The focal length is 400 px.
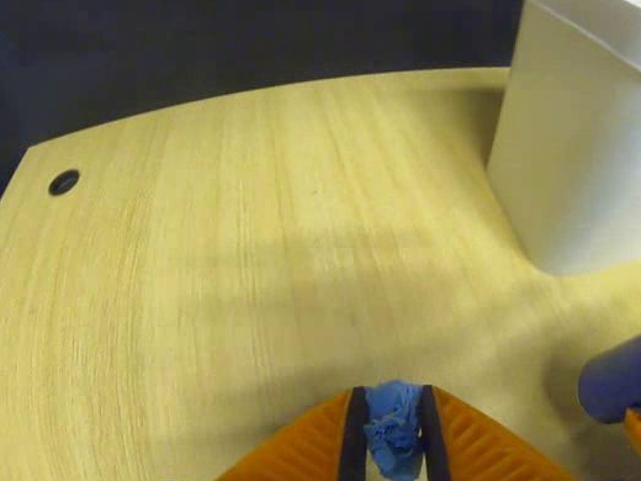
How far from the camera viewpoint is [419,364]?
293mm

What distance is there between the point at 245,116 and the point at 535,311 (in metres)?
0.45

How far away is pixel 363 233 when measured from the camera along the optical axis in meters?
0.39

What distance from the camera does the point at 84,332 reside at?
13.65 inches

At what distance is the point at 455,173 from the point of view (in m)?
0.43

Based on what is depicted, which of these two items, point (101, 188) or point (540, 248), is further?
point (101, 188)

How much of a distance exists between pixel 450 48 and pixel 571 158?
15.27 inches

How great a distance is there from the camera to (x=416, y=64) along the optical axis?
539 millimetres

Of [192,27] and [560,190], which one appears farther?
[192,27]

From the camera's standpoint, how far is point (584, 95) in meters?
0.20

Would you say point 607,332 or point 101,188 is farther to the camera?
point 101,188

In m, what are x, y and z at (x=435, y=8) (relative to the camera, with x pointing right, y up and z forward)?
(0.145, 0.370, 0.445)

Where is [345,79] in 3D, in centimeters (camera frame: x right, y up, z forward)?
(3.1, 28.0, 56.1)

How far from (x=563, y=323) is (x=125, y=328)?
41.3 cm

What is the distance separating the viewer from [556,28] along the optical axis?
19.1 centimetres

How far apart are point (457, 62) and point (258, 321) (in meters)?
0.53

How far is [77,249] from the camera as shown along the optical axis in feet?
1.36

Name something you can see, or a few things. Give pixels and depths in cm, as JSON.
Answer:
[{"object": "desktop", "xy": [196, 268], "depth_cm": 38.3}, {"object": "garbage bin", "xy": [615, 144], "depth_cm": 19.3}, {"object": "crumpled paper", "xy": [393, 431], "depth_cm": 11.7}]
